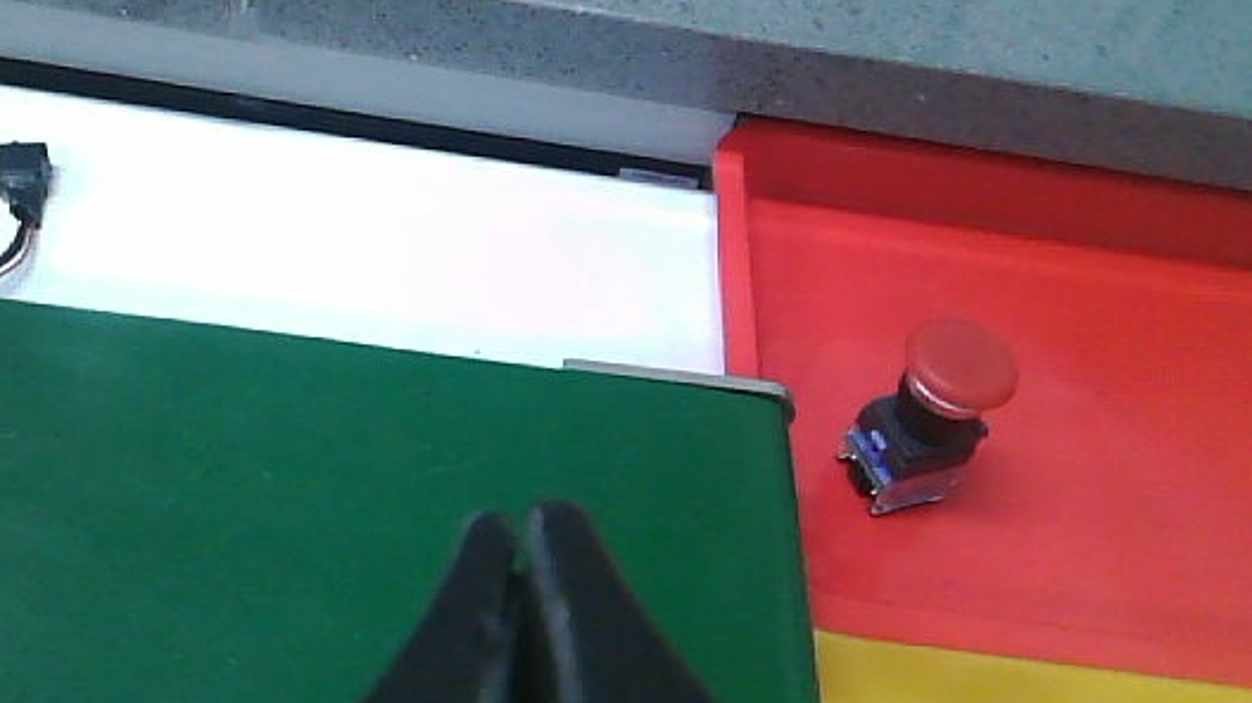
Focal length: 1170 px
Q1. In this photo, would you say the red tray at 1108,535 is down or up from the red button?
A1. Down

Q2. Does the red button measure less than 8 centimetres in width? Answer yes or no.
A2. Yes

